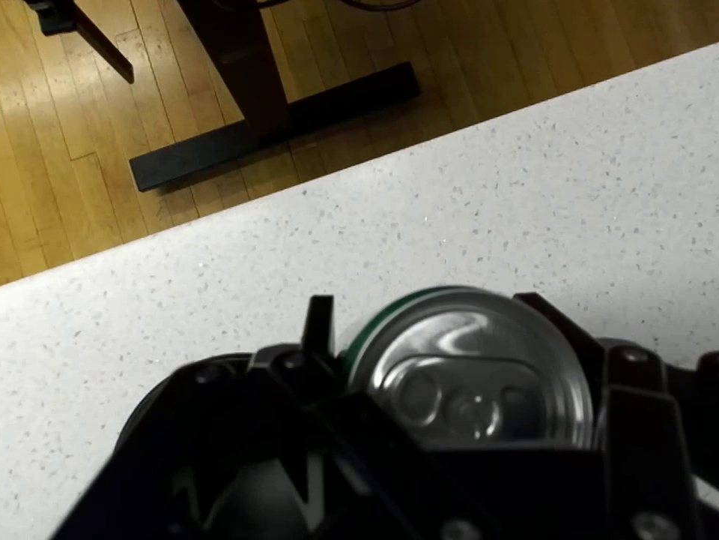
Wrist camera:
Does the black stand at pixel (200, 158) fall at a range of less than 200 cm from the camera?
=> yes
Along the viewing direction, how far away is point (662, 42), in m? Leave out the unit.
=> 1.202
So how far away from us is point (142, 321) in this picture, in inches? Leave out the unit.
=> 12.1
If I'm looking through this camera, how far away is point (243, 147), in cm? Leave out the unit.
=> 111.5
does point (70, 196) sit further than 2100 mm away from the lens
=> no
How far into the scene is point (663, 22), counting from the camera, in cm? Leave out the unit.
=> 120.4
